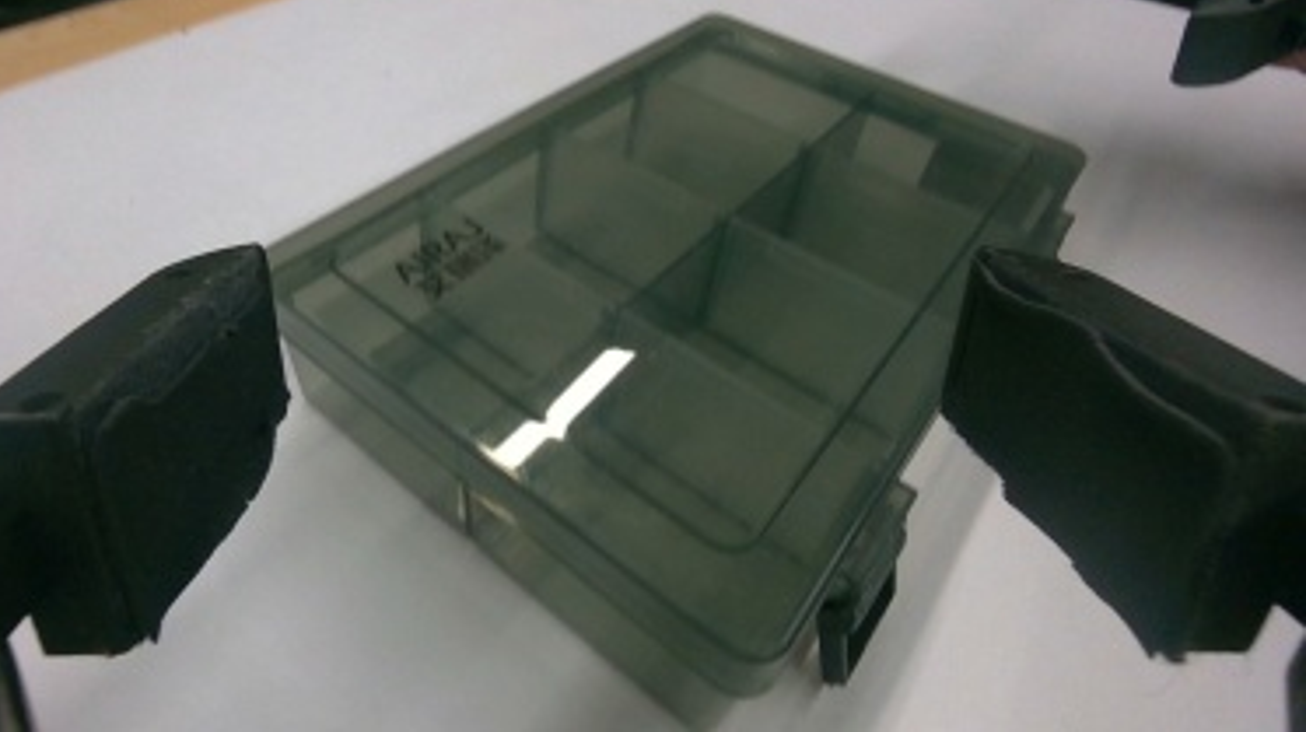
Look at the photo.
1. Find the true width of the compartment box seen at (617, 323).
5.2 inches
